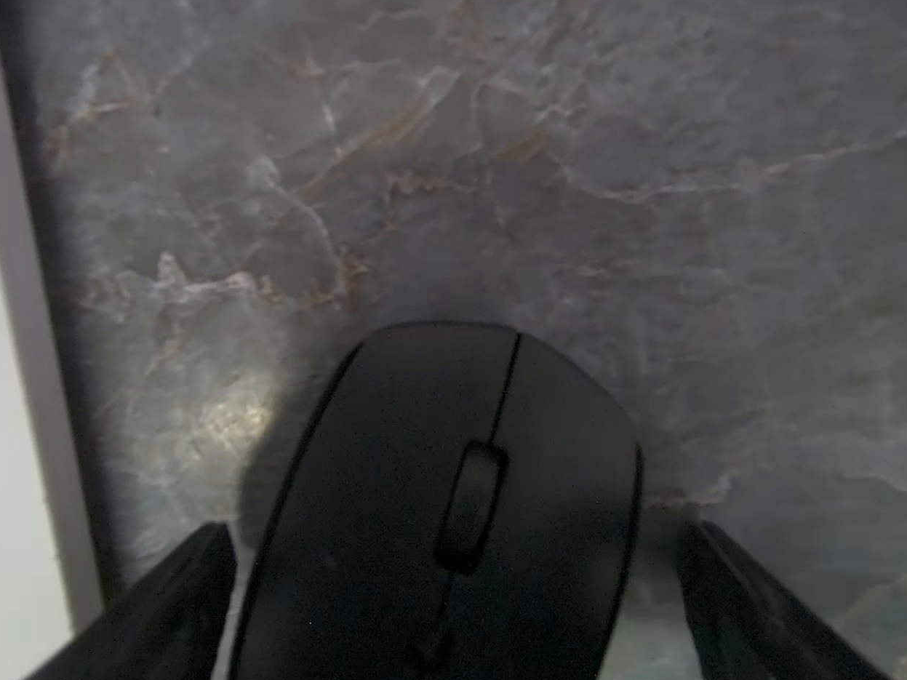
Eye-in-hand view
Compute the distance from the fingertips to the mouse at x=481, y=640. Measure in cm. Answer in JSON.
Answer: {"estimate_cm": 2.0}
